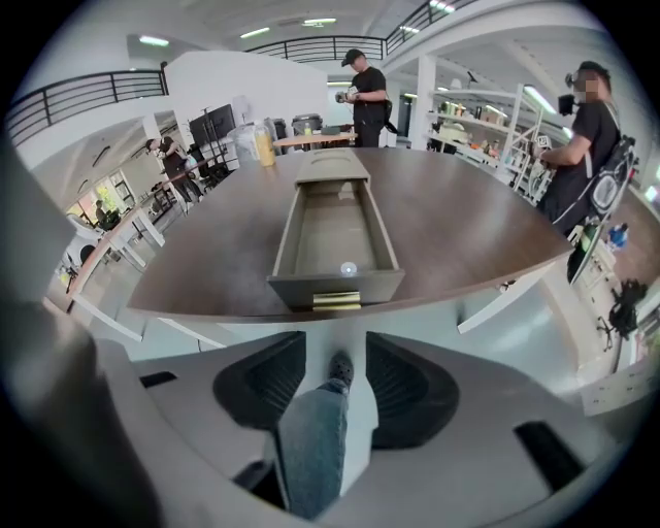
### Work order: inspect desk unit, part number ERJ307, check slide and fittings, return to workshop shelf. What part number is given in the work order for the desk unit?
The part number given is ERJ307.

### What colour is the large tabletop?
The large tabletop is dark brown.

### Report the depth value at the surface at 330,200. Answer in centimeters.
Roughly 28.1 cm from the viewpoint.

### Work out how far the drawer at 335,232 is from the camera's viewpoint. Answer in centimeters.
Its depth is about 22.3 cm.

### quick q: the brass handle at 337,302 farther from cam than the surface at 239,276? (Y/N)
N

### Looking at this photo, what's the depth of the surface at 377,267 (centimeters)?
Somewhere near 17.4 cm.

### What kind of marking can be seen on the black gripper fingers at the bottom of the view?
The black gripper fingers have ridged lines on them.

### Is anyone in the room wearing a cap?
Yes, someone is.

